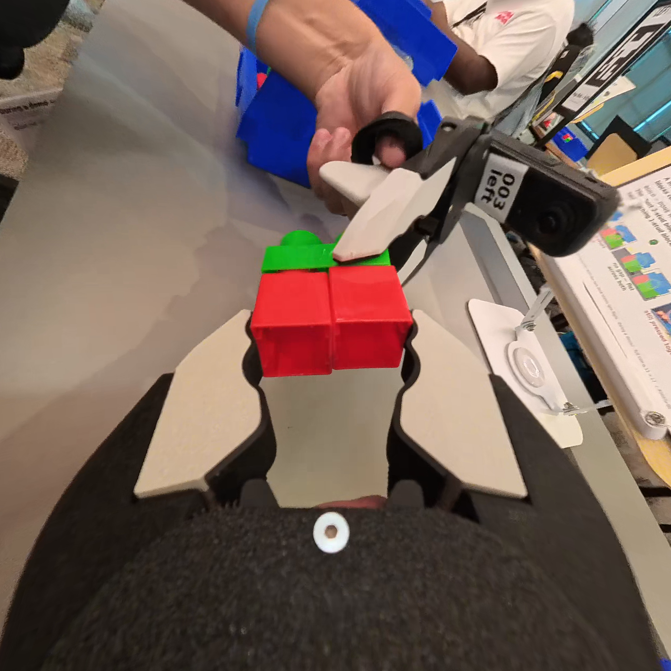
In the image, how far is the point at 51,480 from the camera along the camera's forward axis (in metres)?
0.147

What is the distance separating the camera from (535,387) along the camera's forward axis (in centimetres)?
41.8

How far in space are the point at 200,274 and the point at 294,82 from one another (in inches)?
6.92

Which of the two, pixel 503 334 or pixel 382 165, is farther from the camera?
pixel 503 334

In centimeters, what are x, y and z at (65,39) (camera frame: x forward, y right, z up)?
(119.8, -114.2, 124.9)

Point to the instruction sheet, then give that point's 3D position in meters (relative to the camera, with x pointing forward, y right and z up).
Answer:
(645, 272), at (0.286, 0.307, 0.062)

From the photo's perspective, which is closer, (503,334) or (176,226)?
(176,226)

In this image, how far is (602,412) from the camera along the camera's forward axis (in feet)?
5.205

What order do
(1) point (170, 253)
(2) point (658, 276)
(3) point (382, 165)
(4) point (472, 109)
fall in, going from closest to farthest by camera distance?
(3) point (382, 165) → (1) point (170, 253) → (2) point (658, 276) → (4) point (472, 109)

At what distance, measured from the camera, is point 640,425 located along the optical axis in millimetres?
253

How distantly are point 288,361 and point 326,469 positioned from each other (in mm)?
136

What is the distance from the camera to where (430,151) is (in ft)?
0.463

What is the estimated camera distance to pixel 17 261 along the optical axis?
18.1 cm

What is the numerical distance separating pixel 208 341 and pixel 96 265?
0.553 ft

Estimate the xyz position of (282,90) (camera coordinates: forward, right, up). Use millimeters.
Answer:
(261, -49, 225)

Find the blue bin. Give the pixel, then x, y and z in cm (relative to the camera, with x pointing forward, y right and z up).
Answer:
(285,127), at (29.3, -5.2, 21.4)

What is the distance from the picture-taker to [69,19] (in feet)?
4.142

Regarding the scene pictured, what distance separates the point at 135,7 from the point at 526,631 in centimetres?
61.6

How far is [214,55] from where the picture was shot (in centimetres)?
39.6

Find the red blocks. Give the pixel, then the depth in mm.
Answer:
(331, 324), 112 mm
